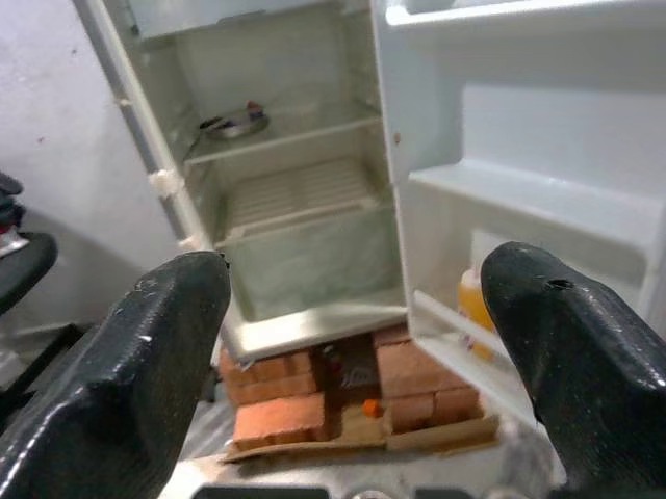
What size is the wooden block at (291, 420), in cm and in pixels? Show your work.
Real size ≈ 20.8 cm
Endpoints: (236, 427), (324, 416)
Size in the image = √((324 - 236)² + (427 - 416)²) = 89 px
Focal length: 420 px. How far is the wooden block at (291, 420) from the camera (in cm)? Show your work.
Depth = focal length · real size / size in the image = 420 · 20.8 / 89 = 98.2 cm
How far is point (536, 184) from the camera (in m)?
0.48
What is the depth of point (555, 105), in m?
0.43
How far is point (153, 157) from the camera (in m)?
0.64
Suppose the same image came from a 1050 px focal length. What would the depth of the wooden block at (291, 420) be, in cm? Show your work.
Depth = focal length · real size / size in the image = 1050 · 20.8 / 89 = 245.4 cm
